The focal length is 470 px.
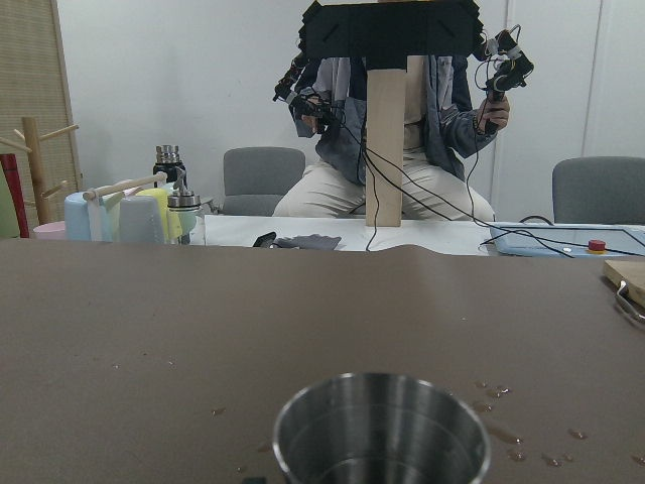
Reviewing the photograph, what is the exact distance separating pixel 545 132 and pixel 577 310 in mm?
2196

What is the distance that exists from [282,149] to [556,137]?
4.562 feet

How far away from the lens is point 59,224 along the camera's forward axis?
86.7 centimetres

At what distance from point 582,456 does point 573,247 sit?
0.745 m

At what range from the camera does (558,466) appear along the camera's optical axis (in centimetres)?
25.3

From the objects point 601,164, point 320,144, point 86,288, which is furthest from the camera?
point 601,164

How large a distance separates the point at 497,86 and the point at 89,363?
3.853ft

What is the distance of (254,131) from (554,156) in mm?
1573

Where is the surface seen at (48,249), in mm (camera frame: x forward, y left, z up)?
(677, 397, -7)

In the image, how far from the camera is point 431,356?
1.214 ft

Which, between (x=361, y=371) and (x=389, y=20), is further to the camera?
(x=389, y=20)

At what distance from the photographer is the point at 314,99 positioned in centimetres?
143.0

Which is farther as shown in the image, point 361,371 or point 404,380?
point 361,371

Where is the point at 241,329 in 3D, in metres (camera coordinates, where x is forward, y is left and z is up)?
(0.419, 0.073, -0.076)

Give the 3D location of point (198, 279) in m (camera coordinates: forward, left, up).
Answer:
(0.548, 0.146, -0.041)

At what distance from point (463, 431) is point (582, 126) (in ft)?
8.292

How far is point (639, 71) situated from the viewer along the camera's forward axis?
2.234 metres

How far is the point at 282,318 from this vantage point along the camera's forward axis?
44.2cm

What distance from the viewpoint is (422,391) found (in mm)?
244

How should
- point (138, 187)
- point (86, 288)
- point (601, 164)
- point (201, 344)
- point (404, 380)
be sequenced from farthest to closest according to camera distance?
point (601, 164) > point (138, 187) > point (86, 288) > point (201, 344) > point (404, 380)

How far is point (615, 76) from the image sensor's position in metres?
2.255

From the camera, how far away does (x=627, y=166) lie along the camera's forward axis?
1709mm

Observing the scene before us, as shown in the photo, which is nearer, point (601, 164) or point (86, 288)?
point (86, 288)
